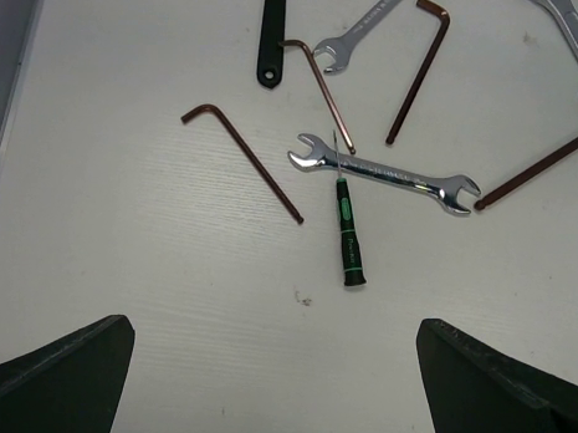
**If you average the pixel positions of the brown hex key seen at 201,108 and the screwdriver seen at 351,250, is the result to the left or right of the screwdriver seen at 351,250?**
left

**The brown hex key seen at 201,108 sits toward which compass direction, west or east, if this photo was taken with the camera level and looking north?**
west

